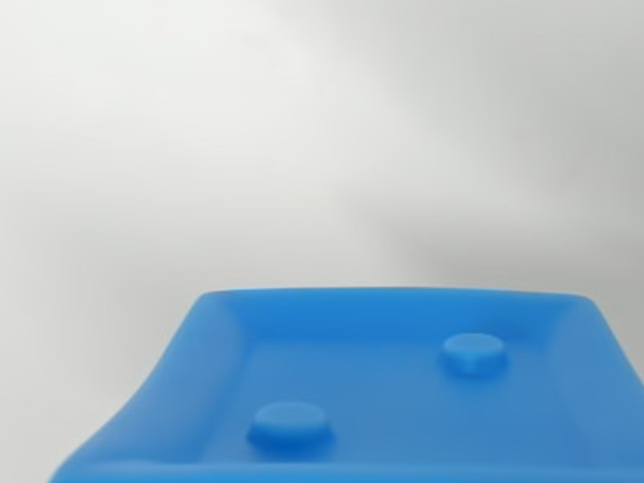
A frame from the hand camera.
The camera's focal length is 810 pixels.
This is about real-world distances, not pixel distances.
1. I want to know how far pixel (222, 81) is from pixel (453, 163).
About 5.3 cm
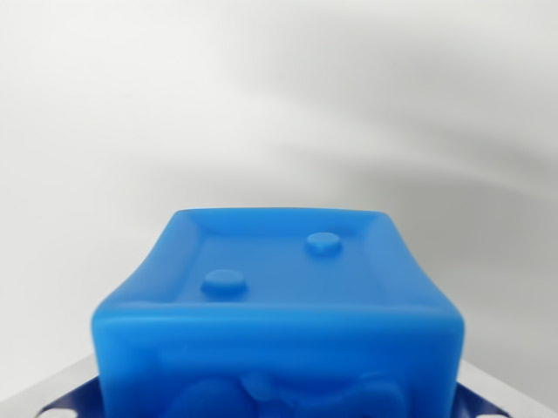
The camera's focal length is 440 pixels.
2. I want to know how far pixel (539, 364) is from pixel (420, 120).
About 16.4 cm
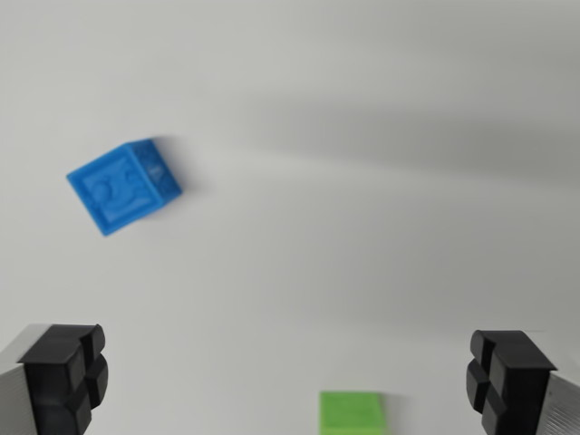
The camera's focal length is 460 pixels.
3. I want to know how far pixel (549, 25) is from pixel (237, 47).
About 24.7 cm
